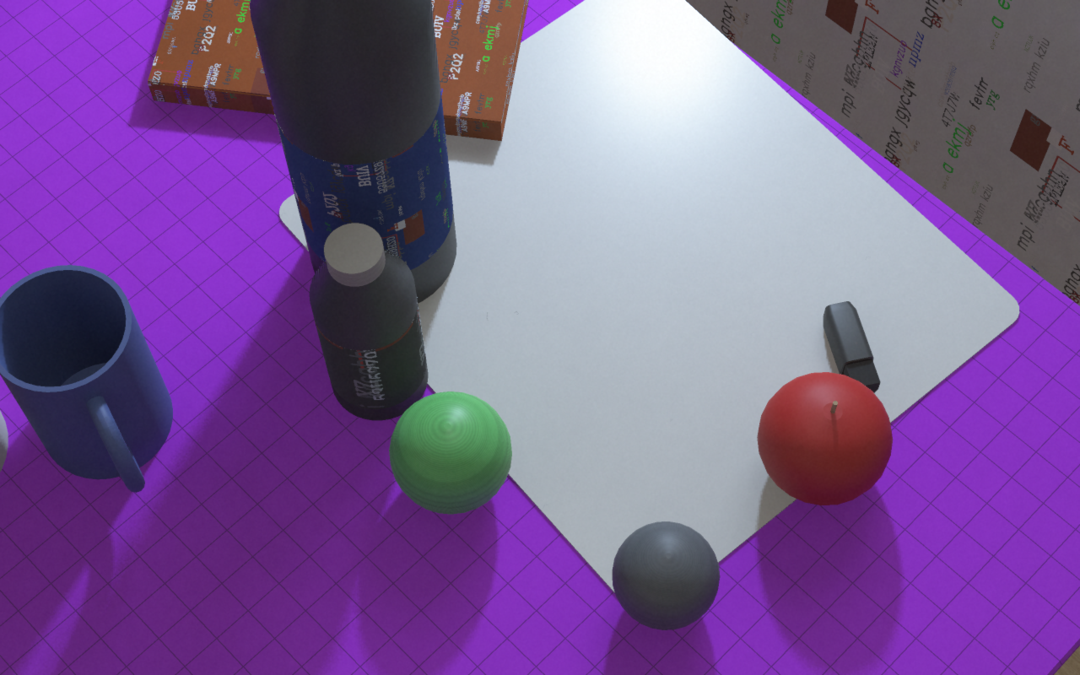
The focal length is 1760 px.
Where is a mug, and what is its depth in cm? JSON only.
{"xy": [69, 347], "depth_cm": 99.6}
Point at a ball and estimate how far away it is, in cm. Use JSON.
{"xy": [666, 575], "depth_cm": 90.1}
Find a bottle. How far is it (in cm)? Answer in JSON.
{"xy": [369, 325], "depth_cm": 91.5}
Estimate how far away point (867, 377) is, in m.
0.996
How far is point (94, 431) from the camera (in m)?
0.941
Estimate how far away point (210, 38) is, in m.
1.113
